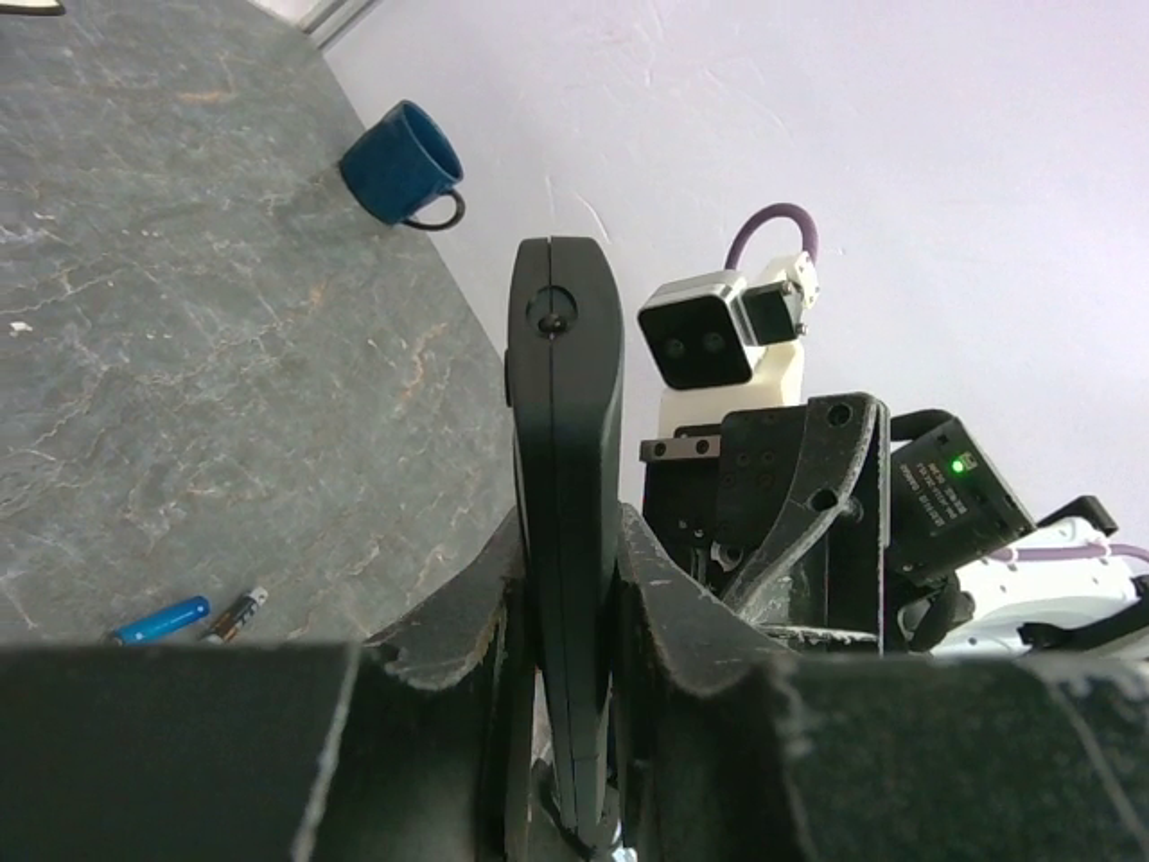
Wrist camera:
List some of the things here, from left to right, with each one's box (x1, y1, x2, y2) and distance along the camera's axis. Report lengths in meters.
- blue pen: [108, 596, 210, 645]; 0.288 m
- dark blue mug: [339, 101, 465, 232]; 0.647 m

